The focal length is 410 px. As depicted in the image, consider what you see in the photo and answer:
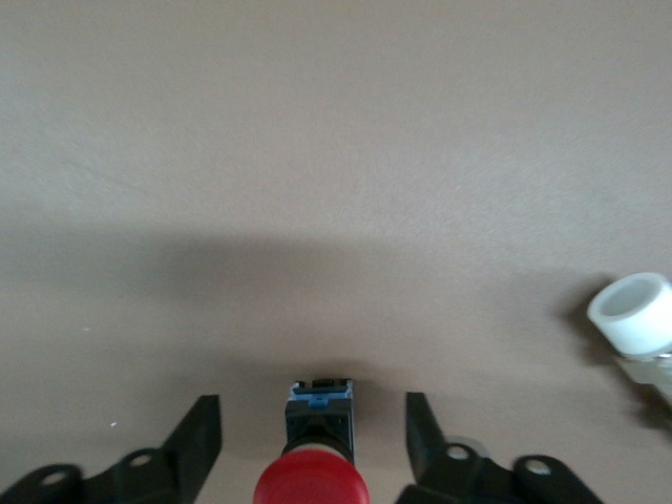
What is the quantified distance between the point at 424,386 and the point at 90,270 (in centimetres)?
17.9

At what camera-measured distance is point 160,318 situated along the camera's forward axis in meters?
0.21

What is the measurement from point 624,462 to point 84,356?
0.28m

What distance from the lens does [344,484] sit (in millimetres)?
131

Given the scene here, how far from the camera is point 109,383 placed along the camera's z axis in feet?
0.69

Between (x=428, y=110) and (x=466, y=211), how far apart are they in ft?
0.17

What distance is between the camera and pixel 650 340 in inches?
6.80

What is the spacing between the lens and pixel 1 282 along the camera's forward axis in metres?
0.21

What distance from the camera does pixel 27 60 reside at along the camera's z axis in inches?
7.82

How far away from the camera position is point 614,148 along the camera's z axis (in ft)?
0.64

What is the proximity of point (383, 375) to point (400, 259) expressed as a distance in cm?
5.9

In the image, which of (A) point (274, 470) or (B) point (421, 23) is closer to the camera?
(A) point (274, 470)

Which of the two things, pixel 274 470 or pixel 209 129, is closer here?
pixel 274 470

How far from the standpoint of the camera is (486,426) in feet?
0.68

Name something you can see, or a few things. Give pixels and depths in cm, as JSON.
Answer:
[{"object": "brown table", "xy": [336, 158], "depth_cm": 19.9}, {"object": "red button", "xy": [312, 486], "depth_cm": 12.9}]

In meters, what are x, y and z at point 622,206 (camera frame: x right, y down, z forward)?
(0.139, -0.025, 0.198)

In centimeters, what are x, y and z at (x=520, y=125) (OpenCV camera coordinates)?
(8.8, -6.4, 19.6)
